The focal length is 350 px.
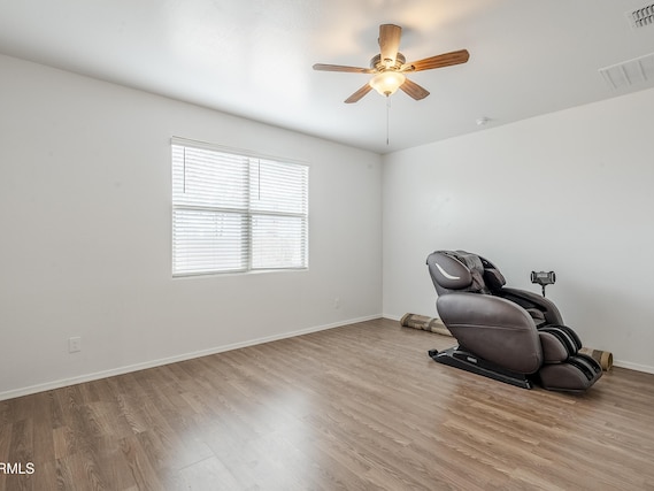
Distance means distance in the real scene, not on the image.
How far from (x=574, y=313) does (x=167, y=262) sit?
4.27 m

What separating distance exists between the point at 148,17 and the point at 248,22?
0.64 meters

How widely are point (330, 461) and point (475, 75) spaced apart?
311 centimetres

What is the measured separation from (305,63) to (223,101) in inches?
46.0

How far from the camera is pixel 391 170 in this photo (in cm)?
555

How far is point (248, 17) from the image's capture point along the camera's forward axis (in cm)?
220

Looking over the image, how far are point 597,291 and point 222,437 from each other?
3.79 m

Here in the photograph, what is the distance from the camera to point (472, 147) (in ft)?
15.0

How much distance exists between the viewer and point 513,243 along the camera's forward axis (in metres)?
4.23

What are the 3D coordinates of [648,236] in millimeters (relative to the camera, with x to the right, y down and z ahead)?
(3036, -87, 3337)

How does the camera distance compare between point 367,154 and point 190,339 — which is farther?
point 367,154

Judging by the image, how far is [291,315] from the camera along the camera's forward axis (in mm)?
4460

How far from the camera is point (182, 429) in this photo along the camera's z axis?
2.20 meters

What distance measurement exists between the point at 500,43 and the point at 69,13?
9.49ft

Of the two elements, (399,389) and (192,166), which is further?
(192,166)

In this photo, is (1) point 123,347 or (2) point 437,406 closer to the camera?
(2) point 437,406

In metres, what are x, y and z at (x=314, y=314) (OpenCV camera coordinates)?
(-0.18, 0.94, 4.72)

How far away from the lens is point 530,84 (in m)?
3.18

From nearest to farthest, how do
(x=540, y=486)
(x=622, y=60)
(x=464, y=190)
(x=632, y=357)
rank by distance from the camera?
(x=540, y=486)
(x=622, y=60)
(x=632, y=357)
(x=464, y=190)

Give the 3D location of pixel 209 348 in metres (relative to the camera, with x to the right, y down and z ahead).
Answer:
(-1.27, 1.12, 3.71)

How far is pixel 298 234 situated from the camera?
15.1 feet

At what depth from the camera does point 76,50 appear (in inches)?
101

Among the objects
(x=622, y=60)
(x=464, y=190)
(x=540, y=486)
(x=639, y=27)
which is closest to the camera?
(x=540, y=486)
